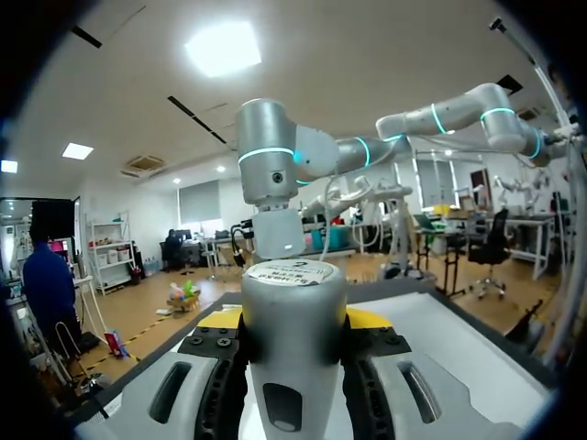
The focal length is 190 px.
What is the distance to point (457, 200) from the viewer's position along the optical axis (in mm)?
3506

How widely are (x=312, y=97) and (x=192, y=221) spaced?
4.49 metres

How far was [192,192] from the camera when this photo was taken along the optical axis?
4.93 meters

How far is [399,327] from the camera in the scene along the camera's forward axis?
31.2 cm

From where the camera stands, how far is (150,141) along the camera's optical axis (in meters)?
2.32

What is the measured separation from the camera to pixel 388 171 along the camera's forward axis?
15.014 ft

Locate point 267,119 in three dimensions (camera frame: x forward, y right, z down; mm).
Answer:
(287, -52, -180)

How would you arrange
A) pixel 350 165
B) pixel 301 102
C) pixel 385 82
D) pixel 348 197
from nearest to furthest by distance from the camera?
pixel 350 165, pixel 348 197, pixel 385 82, pixel 301 102

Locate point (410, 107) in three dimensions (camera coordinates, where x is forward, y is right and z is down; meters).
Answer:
(2.322, 1.819, -1.942)

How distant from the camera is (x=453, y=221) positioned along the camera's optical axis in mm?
3129

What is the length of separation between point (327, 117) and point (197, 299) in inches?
134.47

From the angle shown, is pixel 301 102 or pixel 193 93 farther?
pixel 301 102

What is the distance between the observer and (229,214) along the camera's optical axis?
5.02m

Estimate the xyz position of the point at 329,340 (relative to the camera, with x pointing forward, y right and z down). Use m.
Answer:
(0.074, 0.014, 0.050)

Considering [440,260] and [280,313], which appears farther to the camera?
[440,260]

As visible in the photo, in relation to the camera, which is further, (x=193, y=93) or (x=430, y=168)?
(x=430, y=168)

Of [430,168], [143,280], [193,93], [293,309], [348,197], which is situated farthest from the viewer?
[430,168]

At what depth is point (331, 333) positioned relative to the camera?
0.07 metres

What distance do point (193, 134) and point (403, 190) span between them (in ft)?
10.26

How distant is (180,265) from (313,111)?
194.00 inches

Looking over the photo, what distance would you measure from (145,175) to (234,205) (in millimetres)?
2615

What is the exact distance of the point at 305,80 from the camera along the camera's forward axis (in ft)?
5.95

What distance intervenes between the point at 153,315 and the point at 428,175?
6.05 metres
